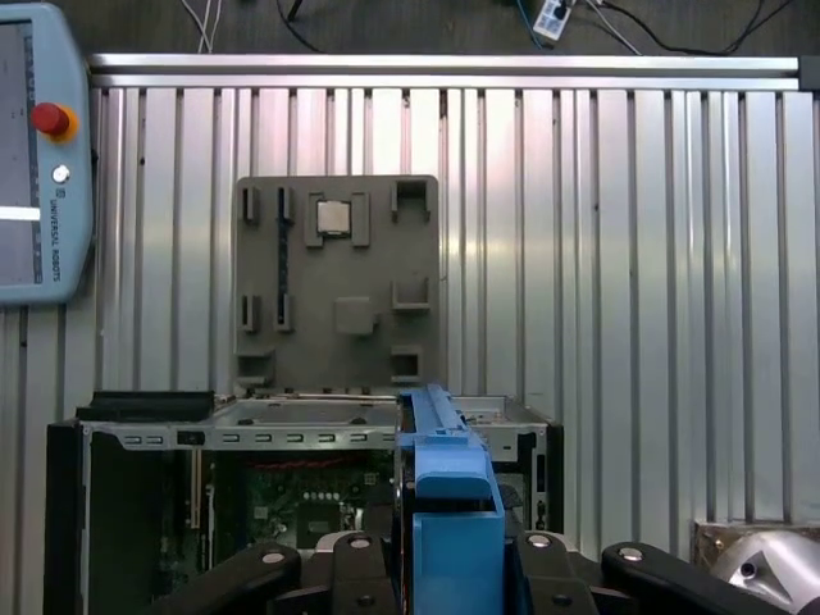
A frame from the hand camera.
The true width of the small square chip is three centimetres.
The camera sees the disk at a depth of twelve centimetres.
